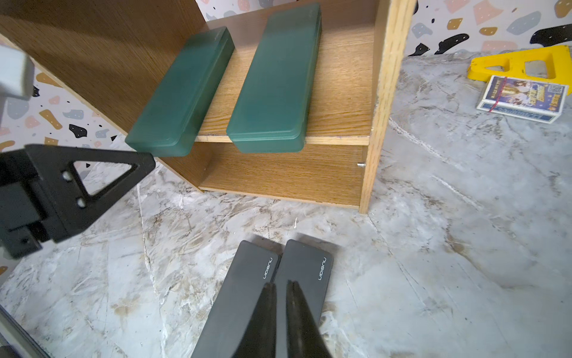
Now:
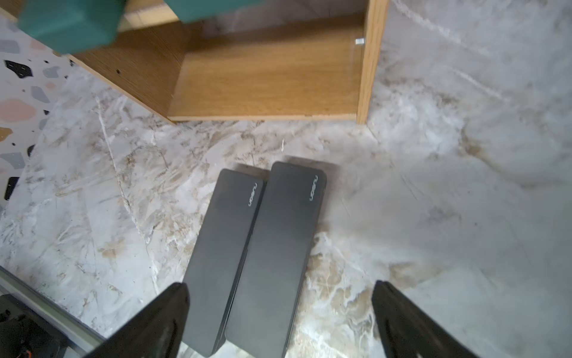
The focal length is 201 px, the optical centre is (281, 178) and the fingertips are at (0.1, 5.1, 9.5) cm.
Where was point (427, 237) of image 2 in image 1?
[424, 327]
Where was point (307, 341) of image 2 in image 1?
out of view
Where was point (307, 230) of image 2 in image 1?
[315, 309]
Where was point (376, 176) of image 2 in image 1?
[376, 262]
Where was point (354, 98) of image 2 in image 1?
[357, 193]
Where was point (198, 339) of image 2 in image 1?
out of view
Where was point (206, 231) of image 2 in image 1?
[221, 299]
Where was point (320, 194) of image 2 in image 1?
[327, 274]
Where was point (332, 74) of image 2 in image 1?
[339, 170]
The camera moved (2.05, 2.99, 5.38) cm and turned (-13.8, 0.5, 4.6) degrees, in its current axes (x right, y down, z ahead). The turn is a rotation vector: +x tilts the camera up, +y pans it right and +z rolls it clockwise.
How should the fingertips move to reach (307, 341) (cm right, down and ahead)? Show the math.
In image 1: out of view, so can't triangulate
Depth: about 21.8 cm
Right of the camera: about 2.8 cm
Down from the camera: about 16.5 cm
From the fingertips = (right, down, depth) - fingertips = (2.8, 16.5, 21.8) - (0.1, 5.1, 9.5) = (2.7, 11.4, 12.3) cm
If I closed now, would that point be between the fingertips? no
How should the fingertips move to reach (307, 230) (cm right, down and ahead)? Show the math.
In image 1: (315, 309)
Lens distortion: small, but non-square pixels can throw off triangulation
Depth: about 22.0 cm
Right of the camera: about 2.8 cm
Down from the camera: about 5.4 cm
From the fingertips = (right, down, depth) - fingertips = (2.8, 5.4, 22.0) - (0.1, 5.1, 9.5) = (2.7, 0.3, 12.5) cm
If I closed now, would that point be between the fingertips? no
